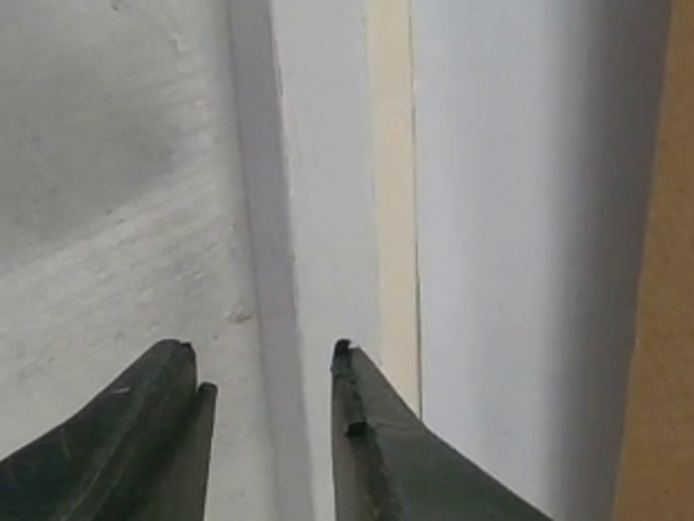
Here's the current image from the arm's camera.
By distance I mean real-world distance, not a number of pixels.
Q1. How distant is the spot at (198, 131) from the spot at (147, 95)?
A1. 0.5 inches

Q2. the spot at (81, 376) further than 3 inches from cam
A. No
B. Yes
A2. B. Yes

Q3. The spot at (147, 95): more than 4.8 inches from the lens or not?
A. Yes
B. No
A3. A. Yes

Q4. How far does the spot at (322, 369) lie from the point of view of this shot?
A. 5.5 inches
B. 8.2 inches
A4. B. 8.2 inches

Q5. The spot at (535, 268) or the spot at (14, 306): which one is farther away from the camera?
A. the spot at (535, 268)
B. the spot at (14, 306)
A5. A. the spot at (535, 268)

